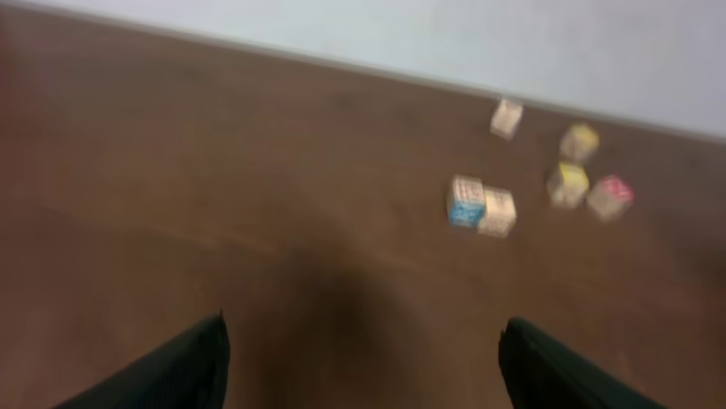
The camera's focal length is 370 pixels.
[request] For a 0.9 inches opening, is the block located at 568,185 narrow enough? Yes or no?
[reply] No
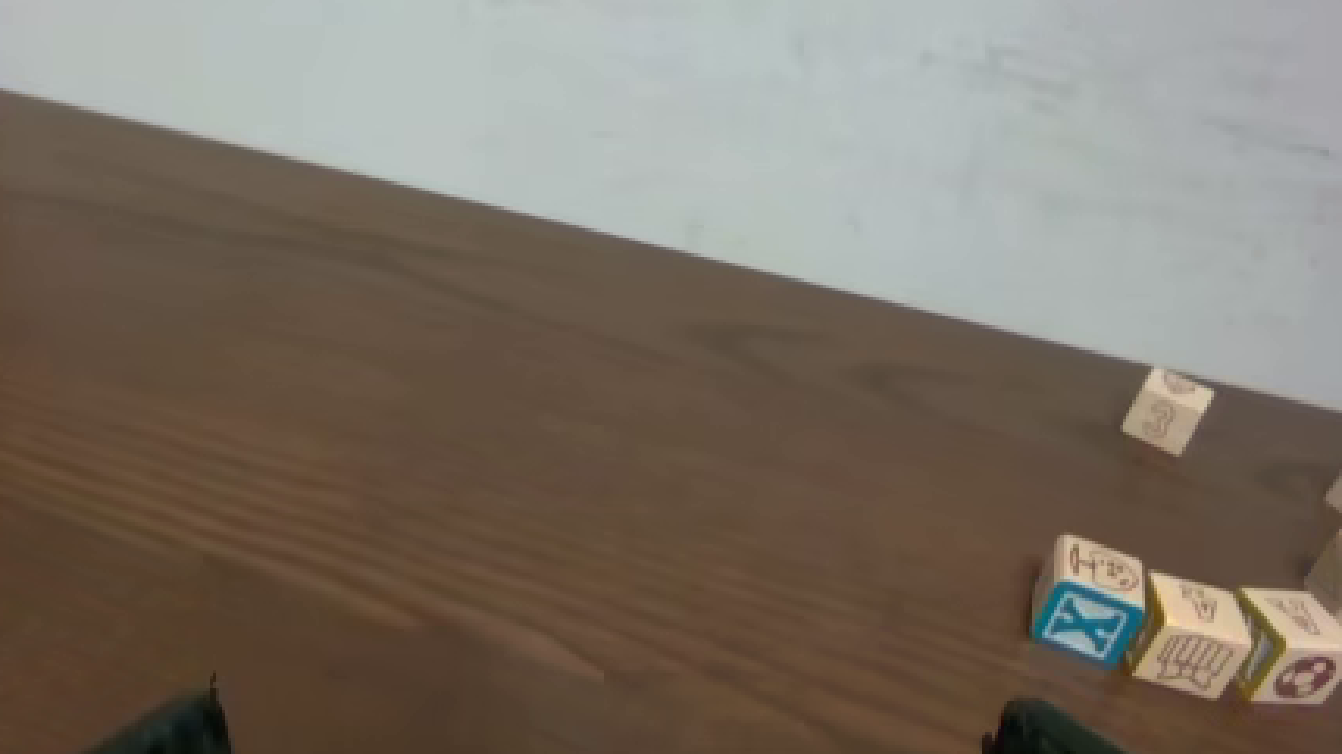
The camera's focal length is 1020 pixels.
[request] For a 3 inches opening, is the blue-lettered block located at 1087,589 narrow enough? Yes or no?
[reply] Yes
